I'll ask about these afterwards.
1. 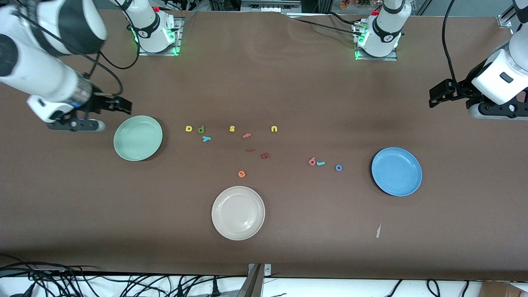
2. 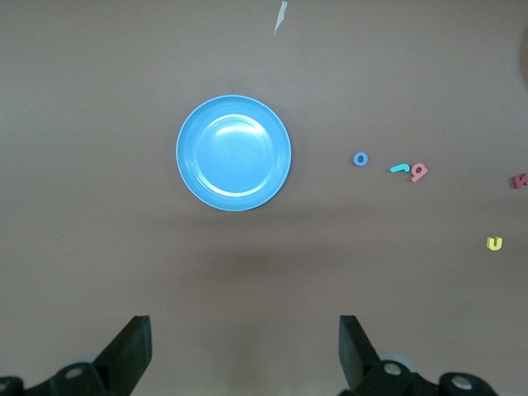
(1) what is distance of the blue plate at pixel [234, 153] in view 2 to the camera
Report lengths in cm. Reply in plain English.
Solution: Around 56.6 cm.
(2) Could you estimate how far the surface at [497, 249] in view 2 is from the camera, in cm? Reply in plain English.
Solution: Estimated at 60.3 cm.
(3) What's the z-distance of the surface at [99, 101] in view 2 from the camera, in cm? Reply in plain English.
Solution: 55.4 cm from the camera.
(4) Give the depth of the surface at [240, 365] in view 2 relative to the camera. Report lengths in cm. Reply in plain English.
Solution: Roughly 64.6 cm.
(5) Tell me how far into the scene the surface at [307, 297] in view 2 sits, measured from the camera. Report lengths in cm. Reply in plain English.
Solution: Roughly 61.9 cm.
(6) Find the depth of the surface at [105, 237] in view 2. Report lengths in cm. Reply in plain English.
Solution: The camera is 59.9 cm from the surface at [105, 237] in view 2.
